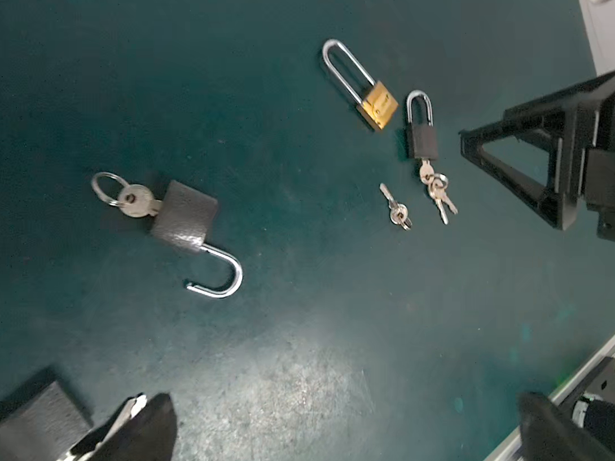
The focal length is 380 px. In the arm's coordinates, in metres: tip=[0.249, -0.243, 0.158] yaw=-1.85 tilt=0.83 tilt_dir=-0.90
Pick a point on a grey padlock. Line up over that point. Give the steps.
Grey padlock: pixel (422, 143)
Where the gripper would land: (199, 338)
Error right in the picture ~ 0.170 m
Error up in the picture ~ 0.136 m
Picture right, in the arm's axes = (cos(yaw), sin(yaw)) = (cos(-1.85), sin(-1.85)) = (-0.276, -0.961)
Picture up, in the arm's axes = (-sin(yaw), cos(yaw)) = (0.961, -0.276)
Move = error right * picture right + error up * picture up = 0.170 * (-0.276, -0.961) + 0.136 * (0.961, -0.276) = (0.084, -0.201) m
Goal = tip + move = (0.249, -0.243) + (0.084, -0.201) = (0.333, -0.444) m
Distance to move = sqrt(0.084**2 + (-0.201)**2) = 0.218 m
Lined up before the move (within 0.02 m)? 0.218 >= 0.02, so no
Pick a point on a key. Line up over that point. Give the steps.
Key: pixel (399, 214)
Where the gripper would land: (199, 338)
Error right in the picture ~ 0.152 m
Error up in the picture ~ 0.079 m
Picture right, in the arm's axes = (cos(yaw), sin(yaw)) = (cos(-1.85), sin(-1.85)) = (-0.276, -0.961)
Picture up, in the arm's axes = (-sin(yaw), cos(yaw)) = (0.961, -0.276)
Move = error right * picture right + error up * picture up = 0.152 * (-0.276, -0.961) + 0.079 * (0.961, -0.276) = (0.034, -0.168) m
Goal = tip + move = (0.249, -0.243) + (0.034, -0.168) = (0.283, -0.411) m
Distance to move = sqrt(0.034**2 + (-0.168)**2) = 0.171 m
Lined up before the move (within 0.02 m)? 0.171 >= 0.02, so no
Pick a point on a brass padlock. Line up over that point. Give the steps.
Brass padlock: pixel (377, 106)
Where the gripper would land: (199, 338)
Error right in the picture ~ 0.123 m
Error up in the picture ~ 0.157 m
Picture right, in the arm's axes = (cos(yaw), sin(yaw)) = (cos(-1.85), sin(-1.85)) = (-0.276, -0.961)
Picture up, in the arm's axes = (-sin(yaw), cos(yaw)) = (0.961, -0.276)
Move = error right * picture right + error up * picture up = 0.123 * (-0.276, -0.961) + 0.157 * (0.961, -0.276) = (0.117, -0.162) m
Goal = tip + move = (0.249, -0.243) + (0.117, -0.162) = (0.366, -0.405) m
Distance to move = sqrt(0.117**2 + (-0.162)**2) = 0.200 m
Lined up before the move (within 0.02 m)? 0.200 >= 0.02, so no
